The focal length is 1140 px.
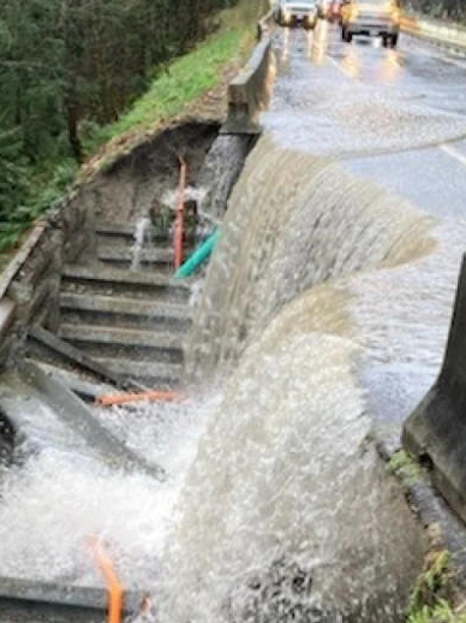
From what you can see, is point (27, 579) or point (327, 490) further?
point (27, 579)

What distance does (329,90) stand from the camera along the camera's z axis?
21902 millimetres

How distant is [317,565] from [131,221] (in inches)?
559

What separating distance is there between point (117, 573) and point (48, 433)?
130 inches

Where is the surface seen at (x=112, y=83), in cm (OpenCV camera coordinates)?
(-336, -622, 3300)

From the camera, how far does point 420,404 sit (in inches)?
191

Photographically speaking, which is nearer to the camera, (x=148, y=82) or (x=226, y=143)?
(x=226, y=143)

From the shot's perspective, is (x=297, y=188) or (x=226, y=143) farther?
(x=226, y=143)

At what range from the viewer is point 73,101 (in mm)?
29450

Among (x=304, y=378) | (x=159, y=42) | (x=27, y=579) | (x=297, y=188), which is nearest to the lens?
(x=304, y=378)

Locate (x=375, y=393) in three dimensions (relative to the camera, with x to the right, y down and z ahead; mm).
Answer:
(676, 392, 5431)

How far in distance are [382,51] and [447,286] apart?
94.8 ft

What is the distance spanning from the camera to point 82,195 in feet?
59.3

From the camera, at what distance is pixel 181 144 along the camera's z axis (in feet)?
61.9

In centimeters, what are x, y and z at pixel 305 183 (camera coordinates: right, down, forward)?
(72, -124, 1164)

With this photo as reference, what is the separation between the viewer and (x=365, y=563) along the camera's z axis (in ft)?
14.6

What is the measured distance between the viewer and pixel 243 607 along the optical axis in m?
5.13

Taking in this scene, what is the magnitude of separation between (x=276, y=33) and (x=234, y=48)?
925 cm

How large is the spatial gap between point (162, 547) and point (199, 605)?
3137 mm

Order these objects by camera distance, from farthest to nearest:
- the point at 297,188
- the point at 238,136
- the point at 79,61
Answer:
the point at 79,61, the point at 238,136, the point at 297,188

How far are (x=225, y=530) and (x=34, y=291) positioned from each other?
9330 millimetres

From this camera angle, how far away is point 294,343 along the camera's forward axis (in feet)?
21.7

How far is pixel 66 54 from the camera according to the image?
28.2m
